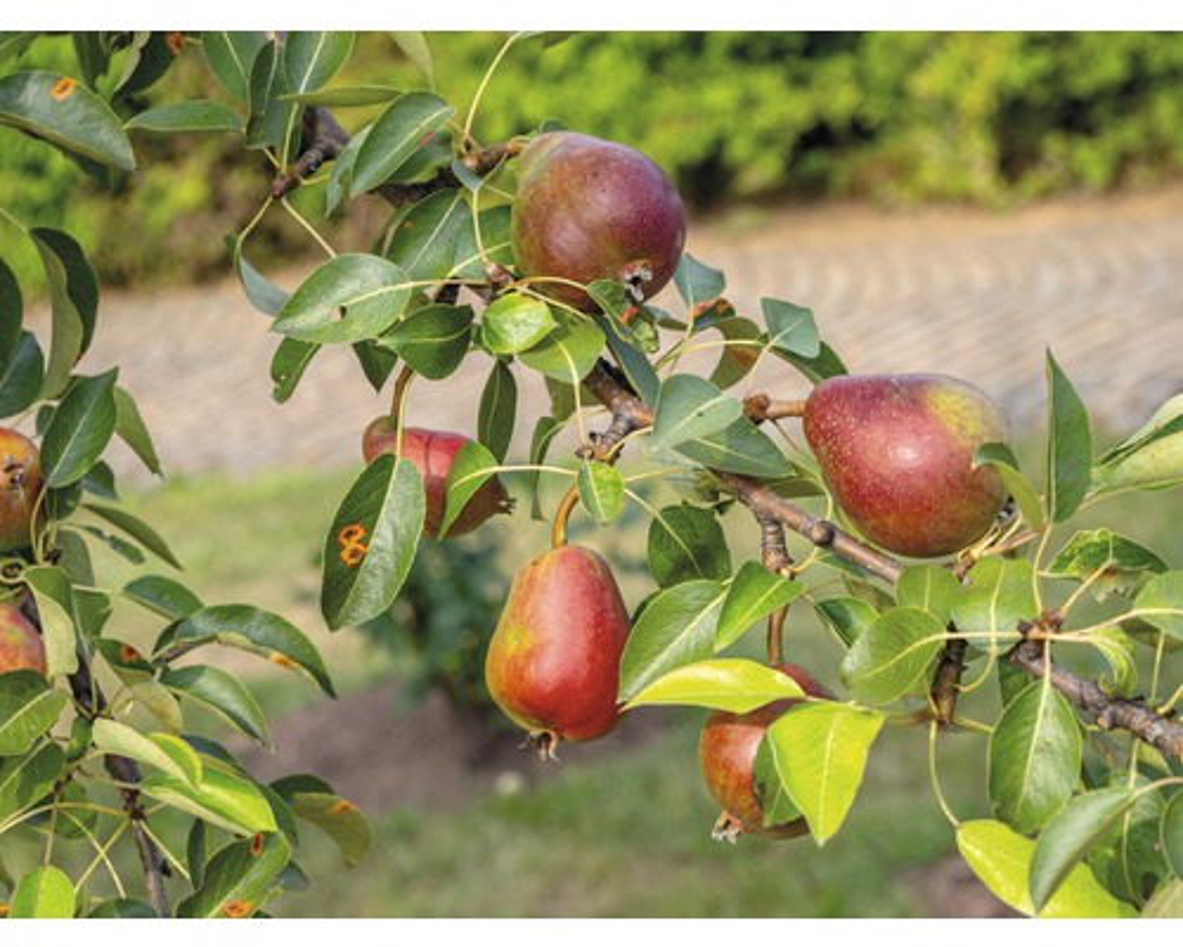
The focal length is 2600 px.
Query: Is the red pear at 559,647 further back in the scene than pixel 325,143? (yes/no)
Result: No
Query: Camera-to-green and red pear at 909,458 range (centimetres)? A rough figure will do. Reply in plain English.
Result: 95 cm, roughly.
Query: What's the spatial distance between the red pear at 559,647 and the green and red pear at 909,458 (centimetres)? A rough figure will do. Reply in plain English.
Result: Somewhere around 15 cm.
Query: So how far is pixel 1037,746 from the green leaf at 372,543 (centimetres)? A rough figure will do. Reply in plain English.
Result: My estimate is 27 cm.
